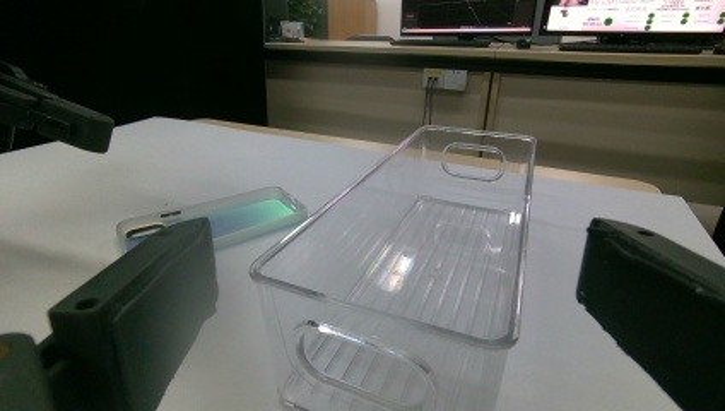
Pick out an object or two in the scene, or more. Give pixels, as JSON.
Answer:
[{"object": "case", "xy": [218, 220]}, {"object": "clear plastic bin", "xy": [411, 257]}]

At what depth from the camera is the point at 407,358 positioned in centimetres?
12.1

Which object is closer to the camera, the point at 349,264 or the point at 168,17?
the point at 349,264

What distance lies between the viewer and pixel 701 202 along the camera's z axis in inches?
51.77

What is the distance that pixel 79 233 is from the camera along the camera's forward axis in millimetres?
316

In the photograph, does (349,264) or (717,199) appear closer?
(349,264)

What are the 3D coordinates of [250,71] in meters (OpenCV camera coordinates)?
(-0.422, -0.507, 1.406)

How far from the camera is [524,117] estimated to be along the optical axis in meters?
1.42

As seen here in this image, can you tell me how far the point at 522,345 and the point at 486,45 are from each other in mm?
1584

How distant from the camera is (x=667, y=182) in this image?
1.33m

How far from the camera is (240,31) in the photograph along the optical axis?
1337mm

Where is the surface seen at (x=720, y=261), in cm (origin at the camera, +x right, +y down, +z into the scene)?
(26.5, 4.2, 27.3)

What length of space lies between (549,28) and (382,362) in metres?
1.74

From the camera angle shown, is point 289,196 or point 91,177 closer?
point 289,196

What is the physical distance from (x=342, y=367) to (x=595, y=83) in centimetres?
146.4

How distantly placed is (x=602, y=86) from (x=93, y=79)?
1576 millimetres

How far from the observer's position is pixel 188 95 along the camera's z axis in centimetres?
122.5

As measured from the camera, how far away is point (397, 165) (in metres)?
0.29
